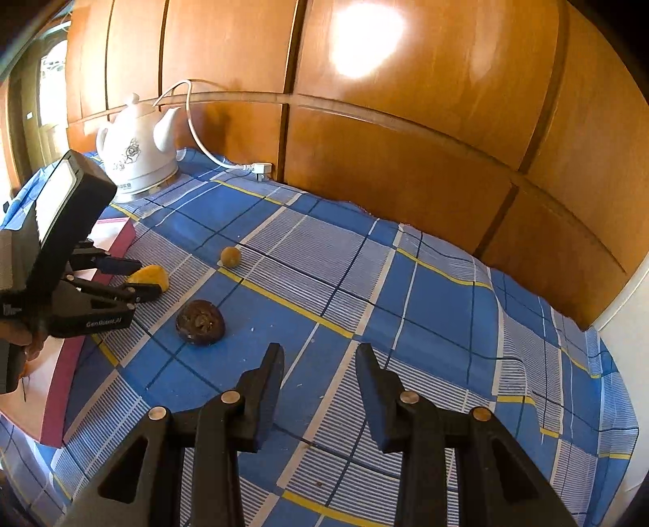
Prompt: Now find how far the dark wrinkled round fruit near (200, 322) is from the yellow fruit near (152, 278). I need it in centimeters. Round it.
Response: 8

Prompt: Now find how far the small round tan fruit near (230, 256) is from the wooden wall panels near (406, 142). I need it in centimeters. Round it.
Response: 29

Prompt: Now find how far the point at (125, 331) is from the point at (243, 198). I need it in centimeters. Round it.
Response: 26

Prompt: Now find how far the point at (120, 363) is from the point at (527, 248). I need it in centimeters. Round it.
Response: 57

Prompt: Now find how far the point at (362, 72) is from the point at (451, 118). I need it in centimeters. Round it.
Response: 14

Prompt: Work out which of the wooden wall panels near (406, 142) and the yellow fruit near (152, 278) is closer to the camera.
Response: yellow fruit

